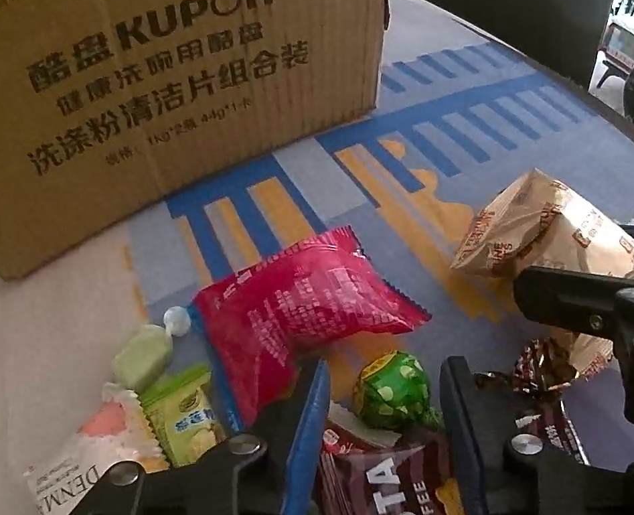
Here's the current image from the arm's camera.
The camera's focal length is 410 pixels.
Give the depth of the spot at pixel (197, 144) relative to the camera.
~18 cm
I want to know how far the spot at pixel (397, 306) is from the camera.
~13 cm
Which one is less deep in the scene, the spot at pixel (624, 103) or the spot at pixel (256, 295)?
the spot at pixel (256, 295)
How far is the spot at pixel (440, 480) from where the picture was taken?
~9 cm
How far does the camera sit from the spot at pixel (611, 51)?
~138 cm
